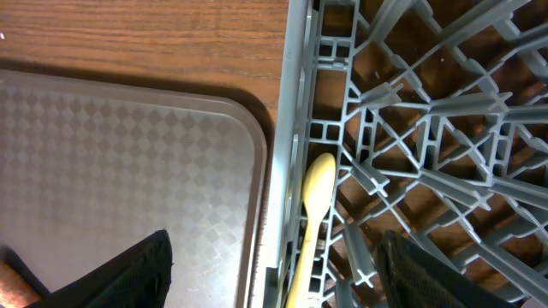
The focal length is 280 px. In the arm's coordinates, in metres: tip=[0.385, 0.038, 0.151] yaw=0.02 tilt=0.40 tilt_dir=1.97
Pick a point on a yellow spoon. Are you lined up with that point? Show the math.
Yellow spoon: at (318, 184)
Going straight down, the gripper lands at: (288, 208)
Offset right in the picture ≈ 0.017 m
Offset up in the picture ≈ 0.004 m
Picture right, in the arm's axes = (cos(yaw), sin(yaw)) = (cos(0.02), sin(0.02)) = (1.000, 0.020)
Picture up, in the arm's axes = (-sin(yaw), cos(yaw)) = (-0.020, 1.000)
Move = offset right × picture right + offset up × picture up = 0.017 × (1.000, 0.020) + 0.004 × (-0.020, 1.000) = (0.017, 0.004) m
Target = tip + move = (0.385, 0.038) + (0.017, 0.004) = (0.402, 0.042) m
Length of the move = √(0.017² + 0.004²) = 0.017 m
Lined up (within 0.02 m)? 0.017 < 0.02, so yes
